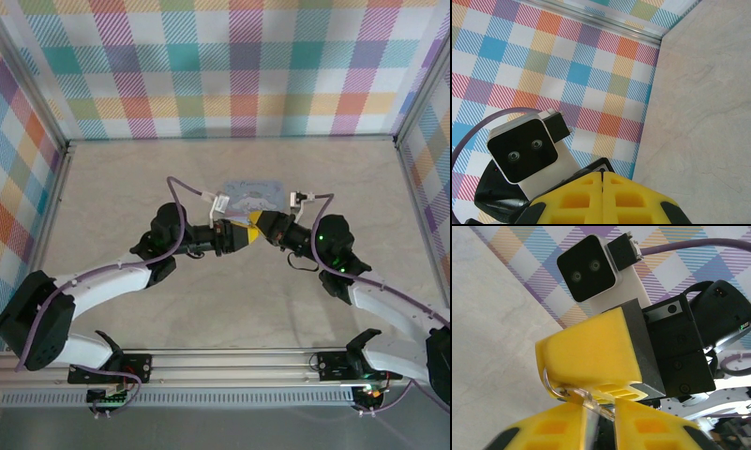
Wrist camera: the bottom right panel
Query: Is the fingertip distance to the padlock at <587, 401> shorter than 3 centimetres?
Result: yes
